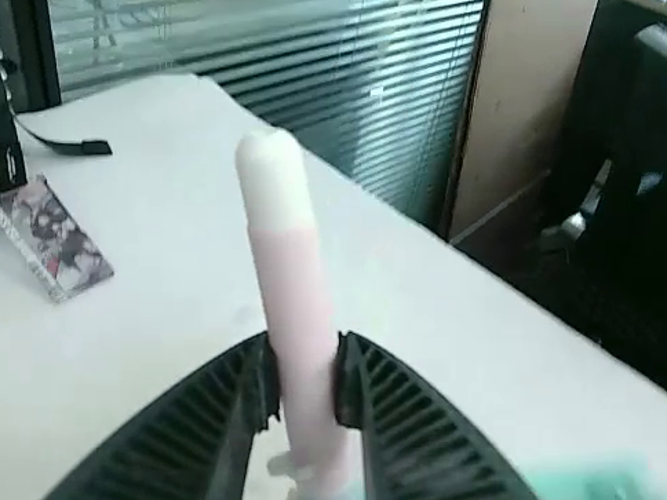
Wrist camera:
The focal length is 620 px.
**Distance, the point at column 528, row 24 to the point at column 455, row 24 in cm? Round it.**
14 cm.

**If I'm looking through this camera, how far away is the point at column 528, row 24 in cm? Round it.**
112 cm.

**What's the range from the camera to the point at column 455, row 24 in cm? Round it.**
119 cm.

**What's the camera depth reading for the point at column 305, row 124 in cm? Round it.**
105 cm.

**distance camera the point at column 335, row 216
Use cm. Round it.**
61 cm.

**From the point at column 305, row 124, how far is the point at column 335, row 216 in cm? Round it.**
47 cm.

